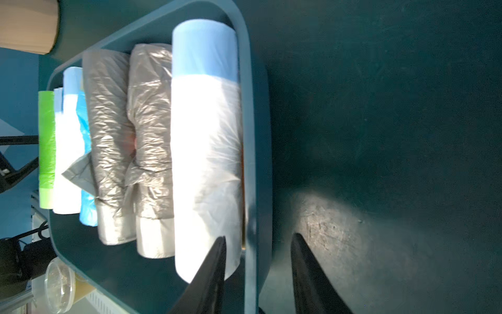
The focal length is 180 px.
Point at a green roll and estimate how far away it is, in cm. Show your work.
Pixel: (46, 96)
Endpoints: (46, 91), (47, 208)
Size in pixels = sqrt((47 - 46)^2 + (208 - 91)^2) = 117 px
True size ≈ 14.2 cm
Distance = focal length * true size / size in pixels = 180 * 14.2 / 117 = 21.8 cm
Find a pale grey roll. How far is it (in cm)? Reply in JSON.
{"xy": [105, 64], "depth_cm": 14.2}
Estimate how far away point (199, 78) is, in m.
0.103
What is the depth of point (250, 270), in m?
0.105
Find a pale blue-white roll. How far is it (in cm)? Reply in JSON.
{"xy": [206, 119], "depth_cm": 10.4}
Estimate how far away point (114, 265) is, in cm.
21.4
